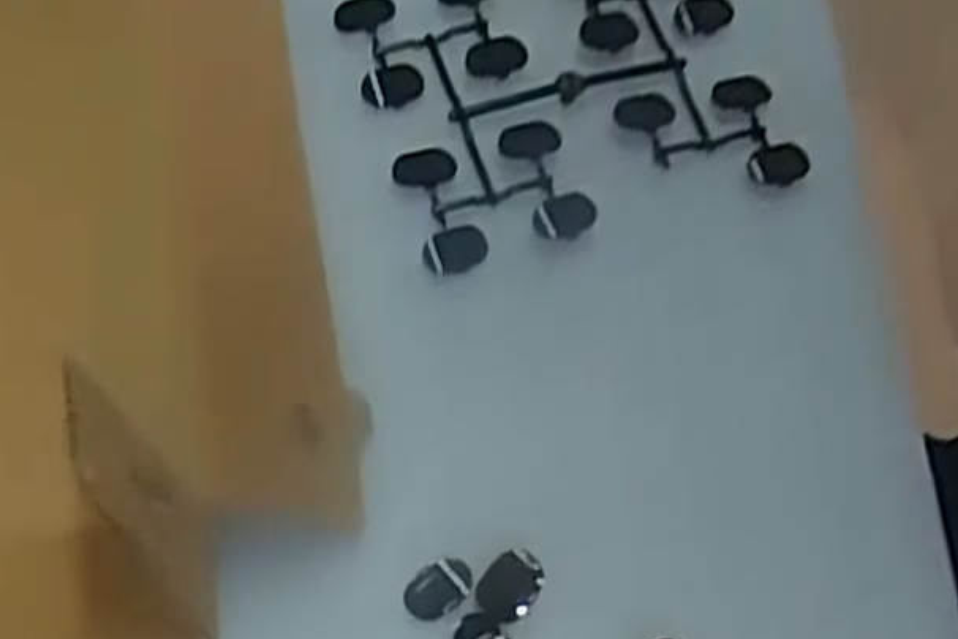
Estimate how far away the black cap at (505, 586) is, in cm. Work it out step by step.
Endpoints: (534, 555), (487, 615)
Physical size ≈ 2.0 cm
Apparent size = sqrt((534 - 487)^2 + (615 - 555)^2) = 76 px
Focal length ≈ 1220 px
Distance from the camera = focal length * physical size / apparent size = 1220 * 2.0 / 76 = 32.1 cm
